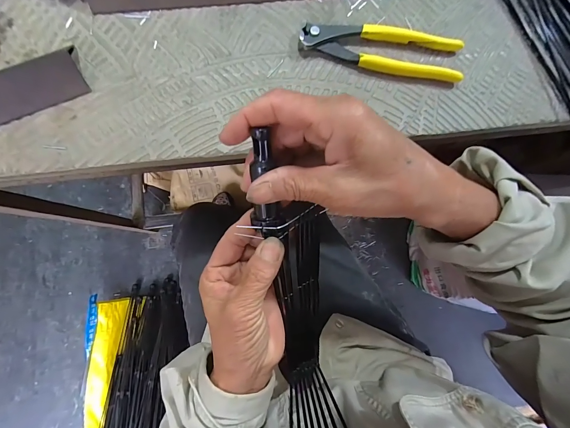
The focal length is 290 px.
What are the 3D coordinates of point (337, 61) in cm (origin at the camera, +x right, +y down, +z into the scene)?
(5.3, -15.4, 29.6)

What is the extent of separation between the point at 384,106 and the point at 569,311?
0.222 meters

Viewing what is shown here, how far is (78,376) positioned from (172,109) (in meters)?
1.109

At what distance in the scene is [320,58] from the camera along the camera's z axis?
29.7 cm

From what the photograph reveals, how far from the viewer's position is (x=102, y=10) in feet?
0.936

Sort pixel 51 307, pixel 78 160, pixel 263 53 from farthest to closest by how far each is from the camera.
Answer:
pixel 51 307 > pixel 263 53 > pixel 78 160

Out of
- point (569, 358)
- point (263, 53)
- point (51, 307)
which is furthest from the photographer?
point (51, 307)

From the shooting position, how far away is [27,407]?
0.970 metres

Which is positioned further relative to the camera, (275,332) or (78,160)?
(78,160)

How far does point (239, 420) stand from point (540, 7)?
50.2 centimetres

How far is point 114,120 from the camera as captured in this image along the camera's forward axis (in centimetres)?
27.2

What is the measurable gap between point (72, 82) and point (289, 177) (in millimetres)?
241

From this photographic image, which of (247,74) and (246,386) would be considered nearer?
(246,386)

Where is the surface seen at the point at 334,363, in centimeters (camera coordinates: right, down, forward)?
(6.2, 18.5, 36.6)

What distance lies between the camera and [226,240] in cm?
22.3

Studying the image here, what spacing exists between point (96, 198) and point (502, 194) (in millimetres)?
1198

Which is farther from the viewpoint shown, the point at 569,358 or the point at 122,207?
the point at 122,207

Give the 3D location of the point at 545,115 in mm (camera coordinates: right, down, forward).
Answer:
(271, -103, 307)

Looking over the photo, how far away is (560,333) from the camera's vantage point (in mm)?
214

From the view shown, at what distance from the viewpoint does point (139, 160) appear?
0.267 m

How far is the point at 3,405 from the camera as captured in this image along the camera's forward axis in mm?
972

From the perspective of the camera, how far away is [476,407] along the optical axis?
0.701 ft

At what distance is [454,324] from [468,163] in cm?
91.8
